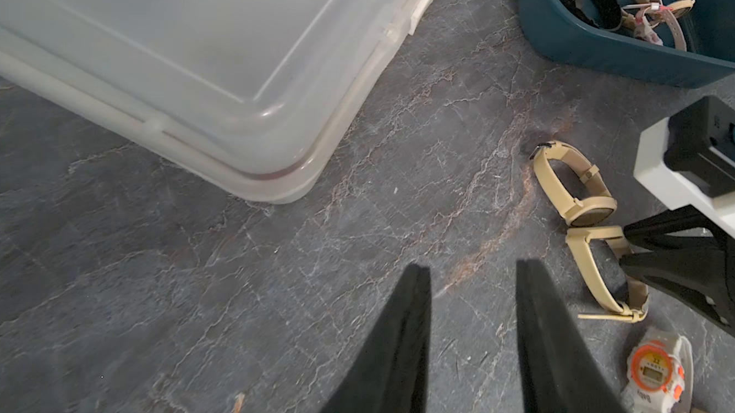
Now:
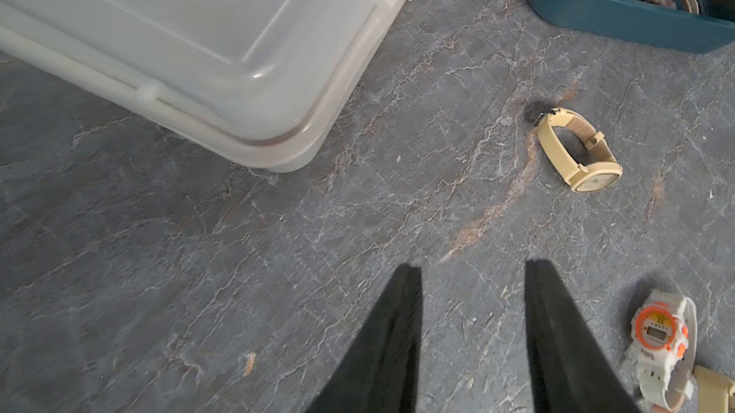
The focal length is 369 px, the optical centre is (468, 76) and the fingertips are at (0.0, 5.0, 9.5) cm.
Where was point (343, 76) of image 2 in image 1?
[345, 109]
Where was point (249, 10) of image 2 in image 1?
[261, 50]
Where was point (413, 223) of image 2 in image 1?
[409, 257]
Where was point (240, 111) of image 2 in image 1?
[246, 147]
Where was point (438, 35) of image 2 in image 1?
[437, 67]
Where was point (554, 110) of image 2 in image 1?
[549, 143]
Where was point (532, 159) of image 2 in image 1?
[528, 192]
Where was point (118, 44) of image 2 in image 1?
[133, 81]
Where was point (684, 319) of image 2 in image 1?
[680, 359]
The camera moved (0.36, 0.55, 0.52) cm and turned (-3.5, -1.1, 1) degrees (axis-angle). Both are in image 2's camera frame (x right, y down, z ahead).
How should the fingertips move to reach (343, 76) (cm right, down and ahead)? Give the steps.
In image 1: (345, 109)
Lens distortion: small, but non-square pixels can throw off triangulation
Depth: about 17.4 cm
Right of the camera = (x - centre x) * depth / focal length = (343 - 468) * 17.4 / 369 = -5.9 cm
Down from the camera = (y - centre y) * depth / focal length = (76 - 76) * 17.4 / 369 = 0.0 cm
Offset = (right, down, depth) - fingertips = (-5.9, 0.0, 17.4) - (0.0, 5.0, 9.5) = (-5.9, -5.0, 7.9) cm
Is that point where the fingertips would close? no
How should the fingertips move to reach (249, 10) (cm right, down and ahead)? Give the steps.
In image 1: (261, 50)
Lens distortion: small, but non-square pixels can throw off triangulation
Depth: about 12.1 cm
Right of the camera: about -7.2 cm
Down from the camera: about -2.0 cm
Offset = (right, down, depth) - fingertips = (-7.2, -2.0, 12.1) - (0.0, 5.0, 9.5) = (-7.2, -7.0, 2.6) cm
Is that point where the fingertips would close? no
